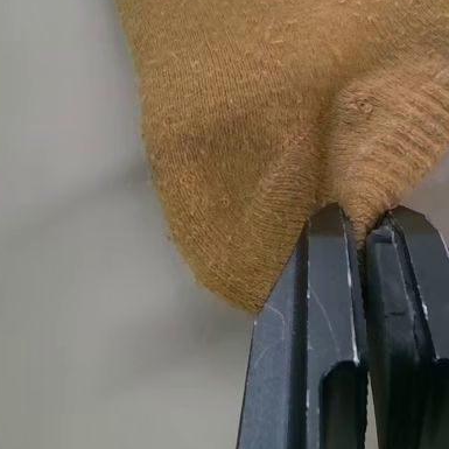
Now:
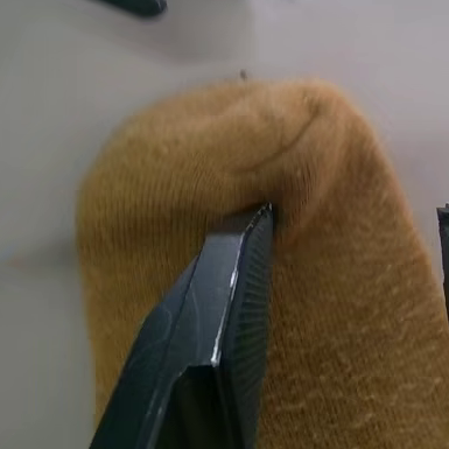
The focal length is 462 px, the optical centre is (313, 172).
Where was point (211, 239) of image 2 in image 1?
on the gripper
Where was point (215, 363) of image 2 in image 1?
on the gripper
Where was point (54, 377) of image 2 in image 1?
out of view
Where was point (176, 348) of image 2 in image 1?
on the gripper
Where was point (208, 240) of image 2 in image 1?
on the gripper
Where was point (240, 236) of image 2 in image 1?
on the gripper
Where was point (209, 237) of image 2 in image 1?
on the gripper
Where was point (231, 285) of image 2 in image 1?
on the gripper
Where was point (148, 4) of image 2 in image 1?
out of view
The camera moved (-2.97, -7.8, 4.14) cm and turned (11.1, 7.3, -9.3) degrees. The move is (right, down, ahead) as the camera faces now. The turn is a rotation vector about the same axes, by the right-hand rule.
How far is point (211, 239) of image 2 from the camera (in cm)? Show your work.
Same point in image 1: it moves with the camera, so can't triangulate
Depth by eye ~ 8.3 cm
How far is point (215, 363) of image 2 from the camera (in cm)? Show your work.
Same point in image 1: it moves with the camera, so can't triangulate
Depth by eye ~ 5.8 cm
